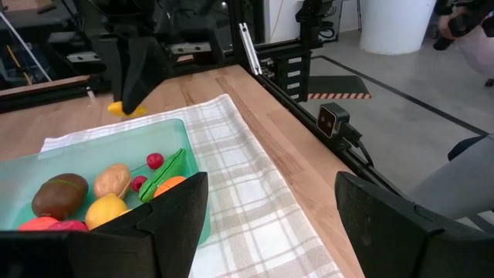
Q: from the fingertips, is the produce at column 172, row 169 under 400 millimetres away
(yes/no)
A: Yes
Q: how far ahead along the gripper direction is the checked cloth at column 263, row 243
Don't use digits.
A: One hundred twenty-two millimetres
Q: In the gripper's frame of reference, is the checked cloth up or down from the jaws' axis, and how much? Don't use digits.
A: Down: one hundred forty-three millimetres
